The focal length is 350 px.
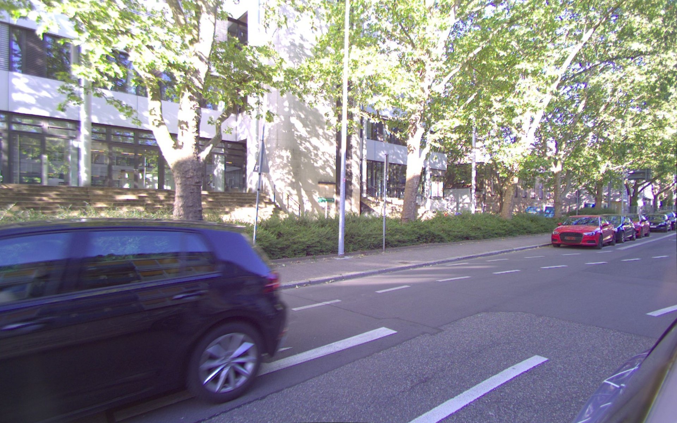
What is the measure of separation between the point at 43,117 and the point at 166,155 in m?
12.5

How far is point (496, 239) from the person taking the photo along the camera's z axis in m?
16.5

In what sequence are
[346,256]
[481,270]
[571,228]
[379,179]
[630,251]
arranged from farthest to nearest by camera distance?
[379,179] > [571,228] > [630,251] > [346,256] > [481,270]

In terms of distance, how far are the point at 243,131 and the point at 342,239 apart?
13322 millimetres

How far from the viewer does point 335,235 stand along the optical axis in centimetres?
1124

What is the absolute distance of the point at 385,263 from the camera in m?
9.83

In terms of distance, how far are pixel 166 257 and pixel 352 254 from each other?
24.8ft

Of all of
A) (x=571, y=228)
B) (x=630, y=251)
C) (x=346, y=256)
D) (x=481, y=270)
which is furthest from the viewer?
(x=571, y=228)

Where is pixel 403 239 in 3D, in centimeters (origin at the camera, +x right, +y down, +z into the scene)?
(253, 113, 1280)

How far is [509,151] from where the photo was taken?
17.7 metres

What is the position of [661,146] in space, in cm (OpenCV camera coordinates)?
(2765, -495, 2953)

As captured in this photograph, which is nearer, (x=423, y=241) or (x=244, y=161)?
(x=423, y=241)

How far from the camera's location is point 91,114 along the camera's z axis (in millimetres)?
17298

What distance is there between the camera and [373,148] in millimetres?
30102

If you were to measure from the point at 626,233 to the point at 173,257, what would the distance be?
21823 mm

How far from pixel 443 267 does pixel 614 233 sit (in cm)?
1161

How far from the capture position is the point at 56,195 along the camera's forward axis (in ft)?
41.9

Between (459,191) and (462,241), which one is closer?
(462,241)

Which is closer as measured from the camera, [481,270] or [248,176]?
[481,270]

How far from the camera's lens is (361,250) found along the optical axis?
11.3 m

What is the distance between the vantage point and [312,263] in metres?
9.29

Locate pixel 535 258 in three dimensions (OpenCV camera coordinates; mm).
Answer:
(6559, 1591, 11396)

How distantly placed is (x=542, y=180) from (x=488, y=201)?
896 centimetres
